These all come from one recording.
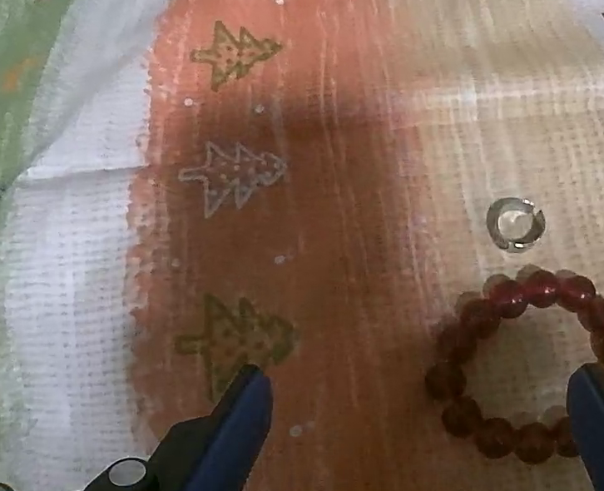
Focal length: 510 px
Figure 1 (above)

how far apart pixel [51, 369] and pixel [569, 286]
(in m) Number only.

0.201

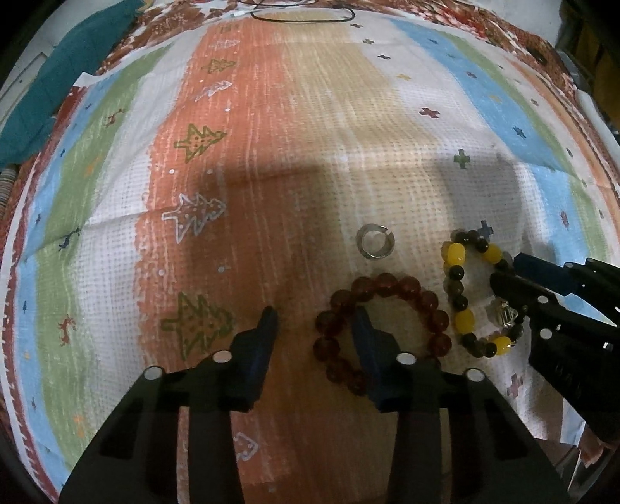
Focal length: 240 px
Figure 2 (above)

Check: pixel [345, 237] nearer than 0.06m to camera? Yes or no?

No.

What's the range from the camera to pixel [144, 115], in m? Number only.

0.168

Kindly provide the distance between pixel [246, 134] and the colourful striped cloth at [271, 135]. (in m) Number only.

0.019

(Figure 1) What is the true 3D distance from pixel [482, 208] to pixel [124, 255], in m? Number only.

0.140

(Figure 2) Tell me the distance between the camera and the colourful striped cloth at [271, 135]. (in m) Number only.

0.154

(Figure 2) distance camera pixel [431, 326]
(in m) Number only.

0.118

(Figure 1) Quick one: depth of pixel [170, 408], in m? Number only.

0.169

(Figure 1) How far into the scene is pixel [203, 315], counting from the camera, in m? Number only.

0.181

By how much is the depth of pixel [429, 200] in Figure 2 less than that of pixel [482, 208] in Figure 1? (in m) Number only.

0.042

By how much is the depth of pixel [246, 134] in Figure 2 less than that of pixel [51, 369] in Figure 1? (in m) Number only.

0.030

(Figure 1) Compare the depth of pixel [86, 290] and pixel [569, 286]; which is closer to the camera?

pixel [569, 286]

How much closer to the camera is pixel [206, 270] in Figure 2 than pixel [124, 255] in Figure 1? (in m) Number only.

0.073

